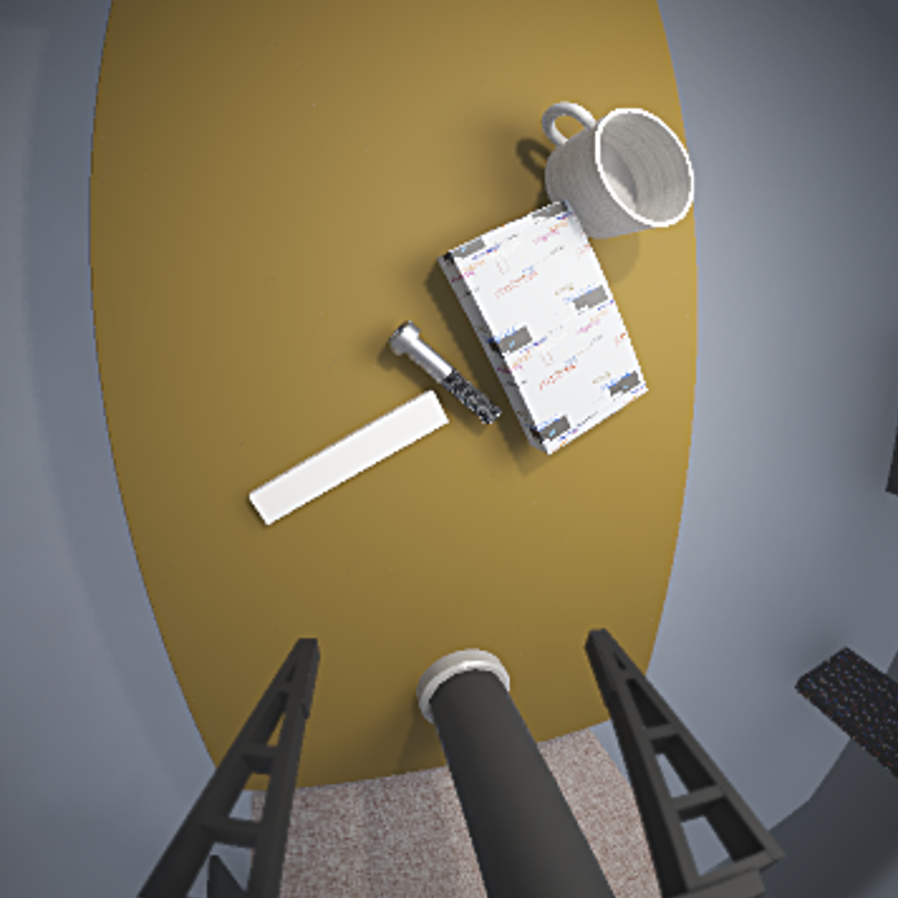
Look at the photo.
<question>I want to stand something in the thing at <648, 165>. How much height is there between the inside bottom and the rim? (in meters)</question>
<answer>0.068</answer>
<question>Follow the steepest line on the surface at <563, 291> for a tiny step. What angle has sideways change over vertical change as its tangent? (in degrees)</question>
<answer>90</answer>
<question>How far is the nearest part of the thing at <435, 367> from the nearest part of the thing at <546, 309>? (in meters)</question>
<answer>0.013</answer>
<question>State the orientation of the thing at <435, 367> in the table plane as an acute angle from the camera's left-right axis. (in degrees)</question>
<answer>42</answer>
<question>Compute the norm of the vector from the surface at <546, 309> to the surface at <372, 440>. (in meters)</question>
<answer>0.155</answer>
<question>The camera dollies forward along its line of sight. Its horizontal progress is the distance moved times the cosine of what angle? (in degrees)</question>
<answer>69</answer>
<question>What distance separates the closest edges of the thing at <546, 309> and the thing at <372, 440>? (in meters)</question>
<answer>0.051</answer>
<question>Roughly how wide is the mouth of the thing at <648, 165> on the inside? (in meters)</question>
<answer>0.084</answer>
